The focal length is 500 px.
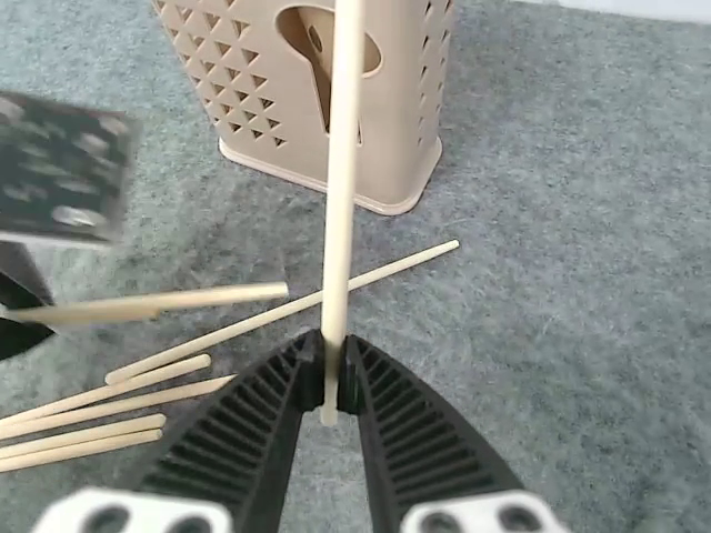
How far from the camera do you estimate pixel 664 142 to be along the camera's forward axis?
11.49 inches

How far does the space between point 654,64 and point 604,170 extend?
0.091m

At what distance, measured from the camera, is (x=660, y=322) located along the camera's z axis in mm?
251

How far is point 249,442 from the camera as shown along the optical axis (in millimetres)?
92

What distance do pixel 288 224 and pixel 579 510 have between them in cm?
20.7

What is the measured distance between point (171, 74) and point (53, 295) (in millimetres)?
178

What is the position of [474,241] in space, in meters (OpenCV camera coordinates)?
(0.070, -0.012, 0.282)

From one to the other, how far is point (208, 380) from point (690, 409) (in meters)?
0.235

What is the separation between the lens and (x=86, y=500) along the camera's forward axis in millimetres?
73

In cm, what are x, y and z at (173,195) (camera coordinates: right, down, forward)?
(-11.3, -4.3, 32.4)

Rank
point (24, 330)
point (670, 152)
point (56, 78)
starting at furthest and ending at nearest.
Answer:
point (56, 78) > point (670, 152) > point (24, 330)

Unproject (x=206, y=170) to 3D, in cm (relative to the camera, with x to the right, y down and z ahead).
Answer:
(-9.4, -6.0, 32.9)

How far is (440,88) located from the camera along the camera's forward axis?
0.250 metres

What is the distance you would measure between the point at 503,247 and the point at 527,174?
0.049 meters

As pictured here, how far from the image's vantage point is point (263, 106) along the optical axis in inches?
10.40

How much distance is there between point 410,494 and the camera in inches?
3.21

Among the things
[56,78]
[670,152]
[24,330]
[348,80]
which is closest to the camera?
[348,80]

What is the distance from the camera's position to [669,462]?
22.7 cm

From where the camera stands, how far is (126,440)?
256mm

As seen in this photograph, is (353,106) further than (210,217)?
No

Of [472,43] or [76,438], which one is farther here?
[472,43]

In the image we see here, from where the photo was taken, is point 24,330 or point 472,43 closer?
point 24,330

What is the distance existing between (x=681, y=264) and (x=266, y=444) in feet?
0.828
